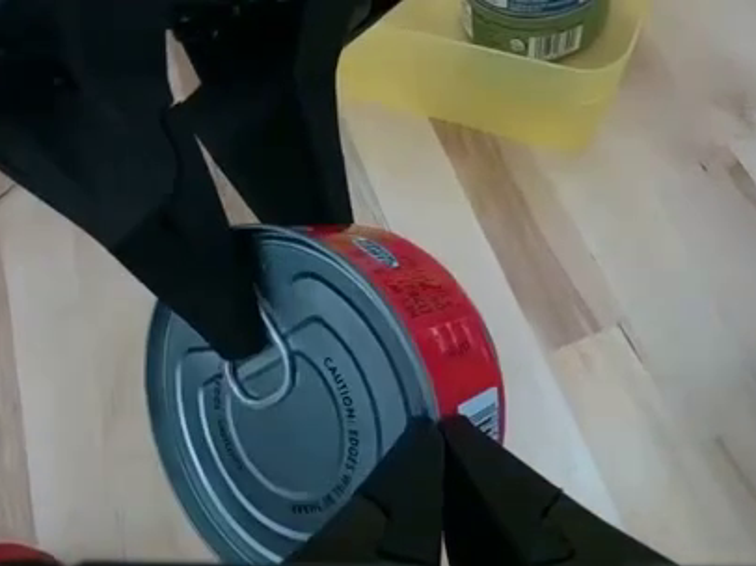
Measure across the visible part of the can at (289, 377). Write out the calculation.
Physical size: about 8.2 cm
Edges: (158, 449), (459, 285)
Size in pixels = sqrt((459 - 158)^2 + (449 - 285)^2) = 343 px
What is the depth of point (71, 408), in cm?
31.7
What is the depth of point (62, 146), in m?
0.12
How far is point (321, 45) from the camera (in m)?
0.15
